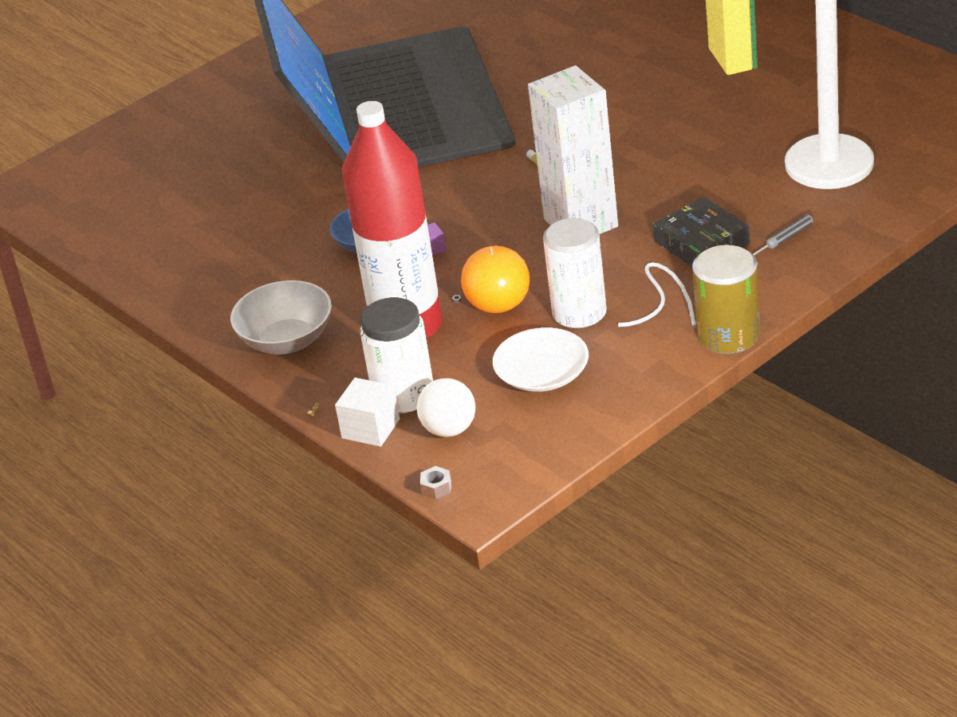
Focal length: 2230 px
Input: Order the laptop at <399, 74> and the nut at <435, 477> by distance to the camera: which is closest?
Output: nut
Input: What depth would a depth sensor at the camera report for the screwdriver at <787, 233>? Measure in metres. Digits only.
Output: 2.77
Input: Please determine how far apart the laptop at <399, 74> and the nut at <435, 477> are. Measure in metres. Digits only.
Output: 0.86
